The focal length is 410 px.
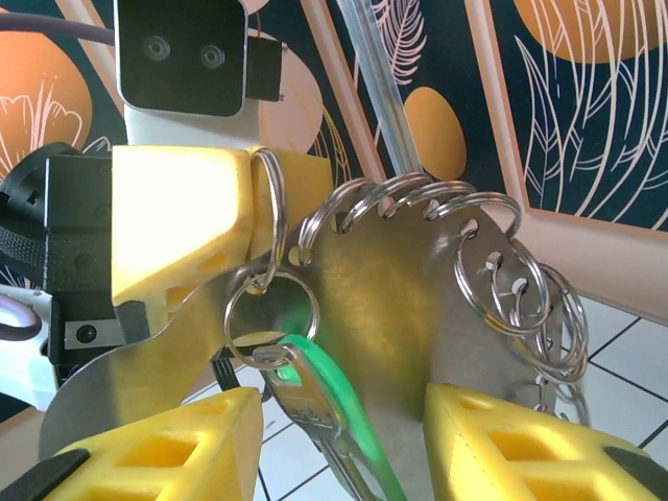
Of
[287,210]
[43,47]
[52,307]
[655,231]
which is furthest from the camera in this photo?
[43,47]

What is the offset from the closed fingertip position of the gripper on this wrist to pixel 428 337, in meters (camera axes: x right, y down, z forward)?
(0.020, -0.015, 0.002)

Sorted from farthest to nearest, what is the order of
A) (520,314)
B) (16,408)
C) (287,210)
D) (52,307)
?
(16,408) > (52,307) > (520,314) > (287,210)

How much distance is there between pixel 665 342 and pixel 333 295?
553mm

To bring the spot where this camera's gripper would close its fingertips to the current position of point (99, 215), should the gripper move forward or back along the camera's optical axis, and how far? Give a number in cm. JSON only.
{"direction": "forward", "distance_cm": 3.8}

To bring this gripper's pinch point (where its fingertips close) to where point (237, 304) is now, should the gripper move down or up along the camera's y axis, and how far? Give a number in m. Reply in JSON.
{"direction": "up", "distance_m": 0.025}

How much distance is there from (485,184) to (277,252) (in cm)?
68.4

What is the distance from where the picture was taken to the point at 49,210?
12.5cm

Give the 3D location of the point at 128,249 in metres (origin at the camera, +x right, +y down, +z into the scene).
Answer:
(-0.040, -0.001, 0.080)

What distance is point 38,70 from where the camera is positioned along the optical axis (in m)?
0.58

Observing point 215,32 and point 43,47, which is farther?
point 43,47

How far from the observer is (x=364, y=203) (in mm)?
79

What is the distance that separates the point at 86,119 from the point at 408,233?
0.69 meters

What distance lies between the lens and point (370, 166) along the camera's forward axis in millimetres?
829

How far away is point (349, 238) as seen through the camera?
0.08 meters

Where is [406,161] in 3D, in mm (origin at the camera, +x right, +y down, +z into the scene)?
(147, -189, 834)

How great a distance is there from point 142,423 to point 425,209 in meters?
0.07

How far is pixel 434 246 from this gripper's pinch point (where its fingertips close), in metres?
0.04

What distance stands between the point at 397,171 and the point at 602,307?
1.482 ft

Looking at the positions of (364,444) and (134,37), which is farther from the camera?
(134,37)

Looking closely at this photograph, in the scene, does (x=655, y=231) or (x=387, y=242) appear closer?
(x=387, y=242)

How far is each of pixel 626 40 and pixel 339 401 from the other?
497 mm

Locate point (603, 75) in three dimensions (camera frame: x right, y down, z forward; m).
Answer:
(0.290, -0.192, 0.437)

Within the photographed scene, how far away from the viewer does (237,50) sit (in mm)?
147

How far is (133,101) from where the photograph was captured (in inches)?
5.43

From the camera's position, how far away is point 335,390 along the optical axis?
0.07m

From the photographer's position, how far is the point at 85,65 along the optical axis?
23.63 inches
